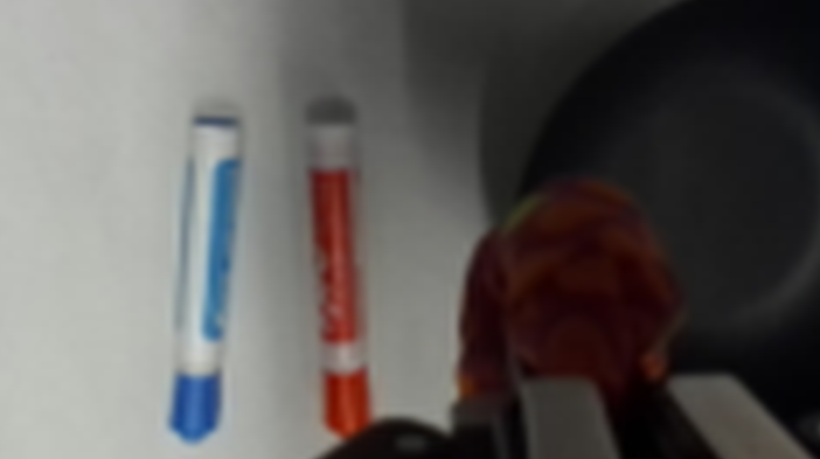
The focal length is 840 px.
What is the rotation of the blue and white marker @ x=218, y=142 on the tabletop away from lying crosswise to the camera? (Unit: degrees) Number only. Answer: 82
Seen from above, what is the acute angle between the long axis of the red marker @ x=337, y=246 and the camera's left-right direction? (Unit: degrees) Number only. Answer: 86
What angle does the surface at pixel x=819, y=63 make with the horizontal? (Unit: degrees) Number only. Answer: 59
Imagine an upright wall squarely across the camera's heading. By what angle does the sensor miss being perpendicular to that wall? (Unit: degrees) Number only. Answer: 14
